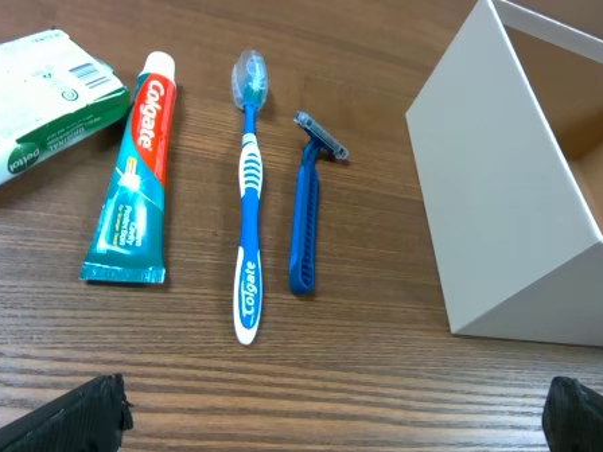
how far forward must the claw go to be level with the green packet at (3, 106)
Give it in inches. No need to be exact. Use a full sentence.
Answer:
Measured along the approach axis, the fingertips are short of the green packet at (3, 106) by 5in.
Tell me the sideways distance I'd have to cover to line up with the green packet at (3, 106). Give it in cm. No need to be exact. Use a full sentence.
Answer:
Measured sideways from the fingers, the position of the green packet at (3, 106) is 15cm left.
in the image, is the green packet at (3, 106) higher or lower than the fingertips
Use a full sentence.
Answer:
In the image, the green packet at (3, 106) appears higher than the fingertips.
